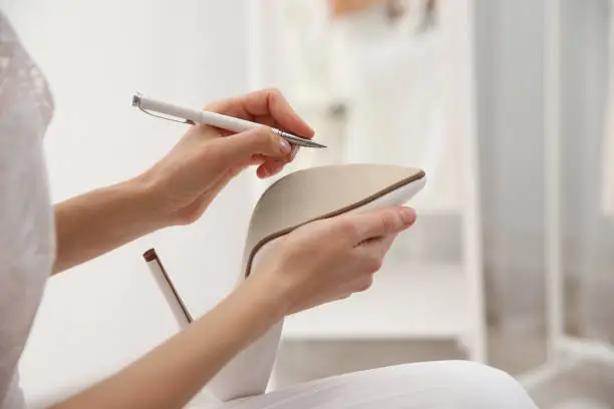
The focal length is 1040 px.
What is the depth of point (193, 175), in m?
0.750
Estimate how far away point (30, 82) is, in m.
0.618
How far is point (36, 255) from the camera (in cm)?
59.7
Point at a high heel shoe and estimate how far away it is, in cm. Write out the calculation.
Position in the image: (286, 219)
Edges: (212, 391), (356, 164)
Span in the image = √((356 - 212)² + (391 - 164)²) = 269 px
Actual span ≈ 18.9 cm
Depth = focal length × actual span / span in the image = 1040 × 18.9 / 269 = 73.1 cm
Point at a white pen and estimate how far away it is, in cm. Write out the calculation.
Position in the image: (209, 119)
Edges: (132, 101), (323, 145)
Span in the image = √((323 - 132)² + (145 - 101)²) = 196 px
Actual span ≈ 13.8 cm
Depth = focal length × actual span / span in the image = 1040 × 13.8 / 196 = 73.2 cm
